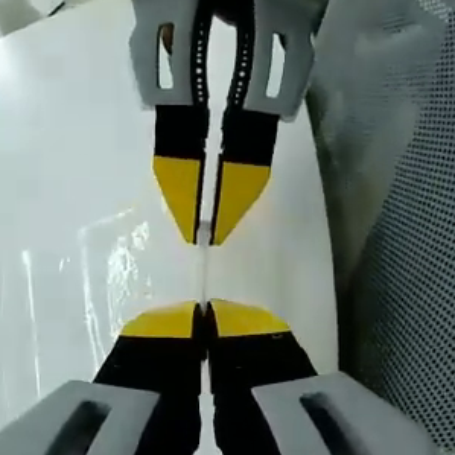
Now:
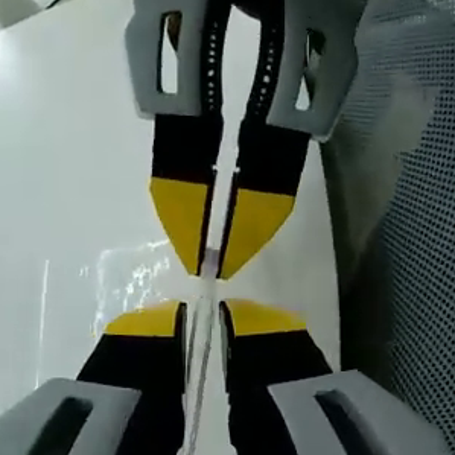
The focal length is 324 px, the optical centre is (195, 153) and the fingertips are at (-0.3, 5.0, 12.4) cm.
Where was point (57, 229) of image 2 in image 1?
[60, 221]
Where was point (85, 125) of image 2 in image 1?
[89, 125]
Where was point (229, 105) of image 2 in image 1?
[213, 98]
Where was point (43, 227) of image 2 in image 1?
[46, 220]
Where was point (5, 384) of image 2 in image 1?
[3, 373]
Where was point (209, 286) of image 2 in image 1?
[204, 253]
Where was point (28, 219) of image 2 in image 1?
[32, 214]
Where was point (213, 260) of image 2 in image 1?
[207, 229]
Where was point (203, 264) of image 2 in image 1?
[198, 232]
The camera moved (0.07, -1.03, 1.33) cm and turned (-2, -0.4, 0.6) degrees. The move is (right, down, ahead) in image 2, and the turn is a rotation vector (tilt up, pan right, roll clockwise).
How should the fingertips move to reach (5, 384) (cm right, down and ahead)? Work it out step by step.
Same point in image 1: (3, 373)
Lens distortion: too large to triangulate
Estimated depth ≈ 17.2 cm
Right of the camera ≈ -15.0 cm
Down from the camera ≈ 18.2 cm
Offset = (right, down, depth) - fingertips = (-15.0, 18.2, 17.2) - (-0.3, 5.0, 12.4) = (-14.7, 13.2, 4.8) cm
Between the fingers? no
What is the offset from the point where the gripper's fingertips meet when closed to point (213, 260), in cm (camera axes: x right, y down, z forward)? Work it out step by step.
Same point in image 1: (207, 229)
Lens distortion: too large to triangulate
Estimated depth ≈ 13.3 cm
Right of the camera ≈ 0.8 cm
Down from the camera ≈ 4.6 cm
Offset = (right, down, depth) - fingertips = (0.8, 4.6, 13.3) - (-0.3, 5.0, 12.4) = (1.1, -0.4, 0.9) cm
Between the fingers? maybe
